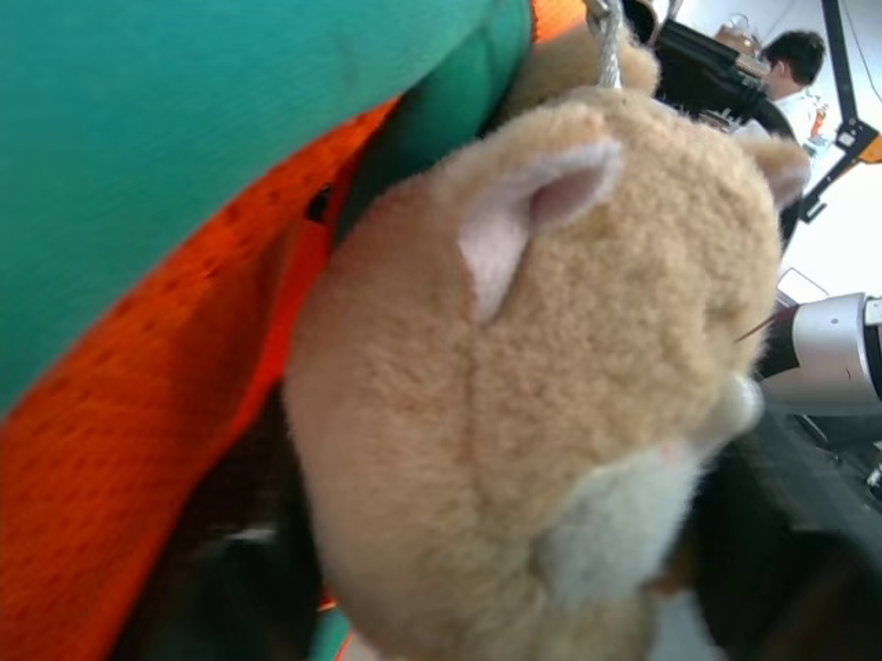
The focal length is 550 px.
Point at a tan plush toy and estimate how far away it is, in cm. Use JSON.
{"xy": [518, 382], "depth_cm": 5.5}
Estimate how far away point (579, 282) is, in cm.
5.6
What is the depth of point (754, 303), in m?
0.06
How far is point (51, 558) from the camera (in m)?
0.06
